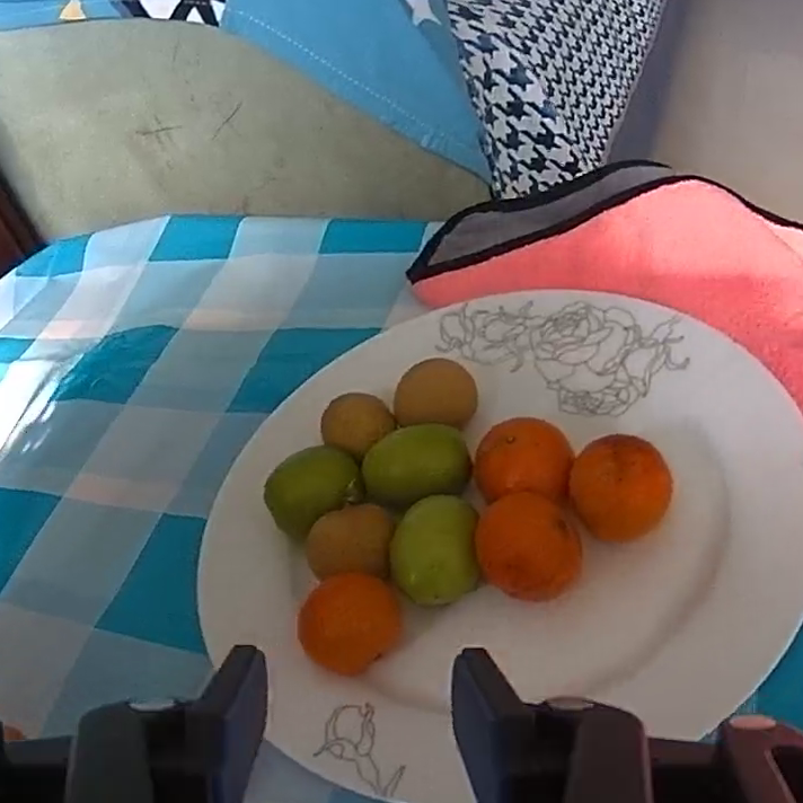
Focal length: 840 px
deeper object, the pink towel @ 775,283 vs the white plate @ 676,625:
The pink towel
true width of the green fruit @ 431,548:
2.5 centimeters
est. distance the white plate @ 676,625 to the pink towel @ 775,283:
13.9 centimeters
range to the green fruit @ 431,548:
24.3 centimeters
